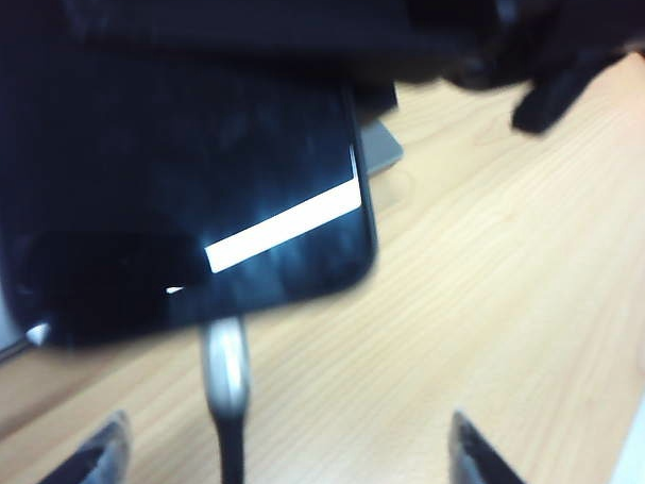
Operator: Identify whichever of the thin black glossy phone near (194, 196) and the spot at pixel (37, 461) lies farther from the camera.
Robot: Checking the thin black glossy phone near (194, 196) against the spot at pixel (37, 461), the farther from the camera turns out to be the spot at pixel (37, 461).
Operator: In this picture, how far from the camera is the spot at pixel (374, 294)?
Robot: From the viewpoint of this photo, the spot at pixel (374, 294) is 22.9 cm away.
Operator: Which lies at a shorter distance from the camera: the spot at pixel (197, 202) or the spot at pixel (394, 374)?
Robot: When the spot at pixel (197, 202) and the spot at pixel (394, 374) are compared by distance to the camera, the closer is the spot at pixel (197, 202).
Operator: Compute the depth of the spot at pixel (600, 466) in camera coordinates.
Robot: The estimated depth of the spot at pixel (600, 466) from the camera is 24.1 cm.
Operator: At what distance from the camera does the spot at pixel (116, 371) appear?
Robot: The range from the camera to the spot at pixel (116, 371) is 16.1 cm.
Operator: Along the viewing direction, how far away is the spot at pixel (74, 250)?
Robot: Measured from the camera, the spot at pixel (74, 250) is 8.9 cm away.
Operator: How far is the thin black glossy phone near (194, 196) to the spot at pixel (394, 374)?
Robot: Going straight from the thin black glossy phone near (194, 196) to the spot at pixel (394, 374) covers 14.4 cm.
